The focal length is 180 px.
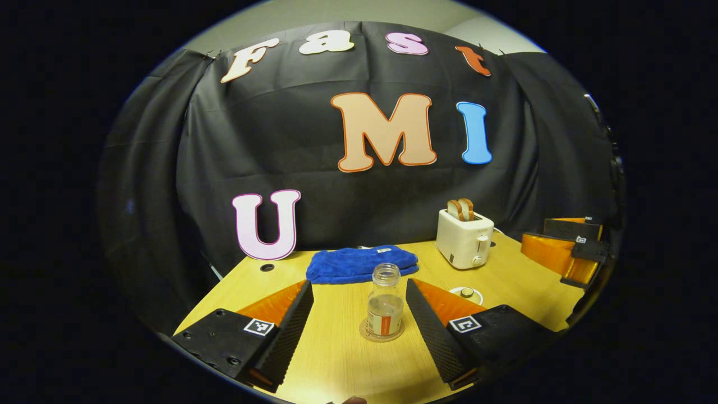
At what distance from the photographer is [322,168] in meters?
0.598

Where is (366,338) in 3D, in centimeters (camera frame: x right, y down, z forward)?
(1.3, 28.3, 24.6)

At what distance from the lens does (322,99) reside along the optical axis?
0.540m

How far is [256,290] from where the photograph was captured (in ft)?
1.336

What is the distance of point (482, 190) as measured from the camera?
61.4cm

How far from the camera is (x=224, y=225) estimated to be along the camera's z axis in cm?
61.6

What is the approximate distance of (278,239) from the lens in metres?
0.601

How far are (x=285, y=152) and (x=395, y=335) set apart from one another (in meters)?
0.677

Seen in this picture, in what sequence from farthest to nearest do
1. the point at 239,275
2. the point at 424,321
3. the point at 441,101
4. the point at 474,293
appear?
the point at 441,101 > the point at 239,275 > the point at 474,293 > the point at 424,321

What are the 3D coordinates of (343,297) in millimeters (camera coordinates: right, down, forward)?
(-41, 267, 402)

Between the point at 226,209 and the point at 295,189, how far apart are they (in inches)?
13.58

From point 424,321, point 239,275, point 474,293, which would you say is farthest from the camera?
point 239,275

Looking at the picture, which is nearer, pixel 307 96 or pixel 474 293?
pixel 474 293

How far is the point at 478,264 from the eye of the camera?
0.427m

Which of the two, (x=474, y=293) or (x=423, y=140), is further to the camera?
(x=423, y=140)

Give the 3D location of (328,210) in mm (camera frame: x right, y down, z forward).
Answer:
(-108, 24, 637)

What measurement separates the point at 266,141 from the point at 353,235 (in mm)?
523

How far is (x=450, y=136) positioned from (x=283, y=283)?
820mm

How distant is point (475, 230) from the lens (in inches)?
16.22

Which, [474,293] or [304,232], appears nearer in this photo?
[474,293]

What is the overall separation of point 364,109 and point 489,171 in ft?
1.924

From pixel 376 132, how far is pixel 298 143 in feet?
0.902

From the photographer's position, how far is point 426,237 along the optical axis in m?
0.687
